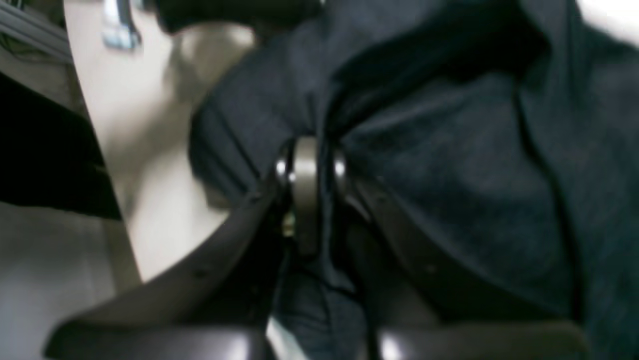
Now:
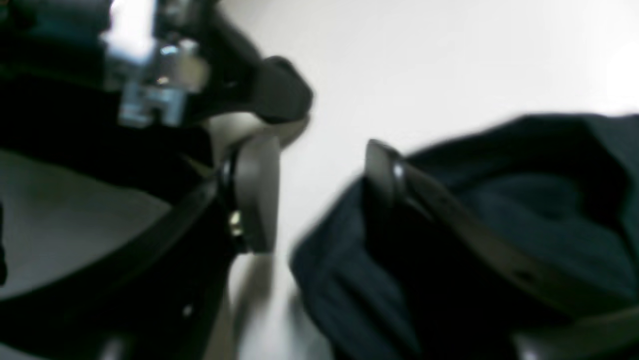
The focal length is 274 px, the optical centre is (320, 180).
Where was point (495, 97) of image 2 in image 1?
out of view
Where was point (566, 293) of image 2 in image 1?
on the gripper
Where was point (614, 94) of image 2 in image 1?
out of view
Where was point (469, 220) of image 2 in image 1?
on the gripper
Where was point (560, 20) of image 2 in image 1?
out of view
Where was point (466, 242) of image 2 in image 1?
on the gripper
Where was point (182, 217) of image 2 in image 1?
on the gripper
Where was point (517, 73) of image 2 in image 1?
out of view
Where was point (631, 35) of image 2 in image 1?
out of view
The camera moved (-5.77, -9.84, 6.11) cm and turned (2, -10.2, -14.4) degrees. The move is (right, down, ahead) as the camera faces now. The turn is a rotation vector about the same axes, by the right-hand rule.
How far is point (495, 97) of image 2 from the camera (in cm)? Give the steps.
Same point in image 1: out of view, so can't triangulate
Depth by eye ~ 13.3 cm
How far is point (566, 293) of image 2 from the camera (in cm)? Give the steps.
Same point in image 1: it moves with the camera, so can't triangulate
Depth by eye ~ 4.7 cm
